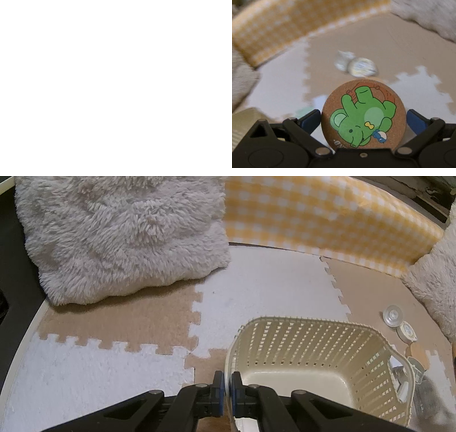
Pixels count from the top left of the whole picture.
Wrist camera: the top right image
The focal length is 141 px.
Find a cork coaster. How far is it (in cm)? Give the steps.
Pixel: (363, 114)
Edge pixels: (321, 114), (406, 114)
Apparent size = 406 - 321 = 85 px
Real size ≈ 8.0 cm
Depth = focal length · real size / apparent size = 141 · 8.0 / 85 = 13.3 cm
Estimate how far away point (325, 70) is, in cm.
35.8
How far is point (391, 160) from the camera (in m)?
0.050
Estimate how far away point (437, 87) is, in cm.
25.4
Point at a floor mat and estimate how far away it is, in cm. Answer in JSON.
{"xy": [409, 43], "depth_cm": 34.2}
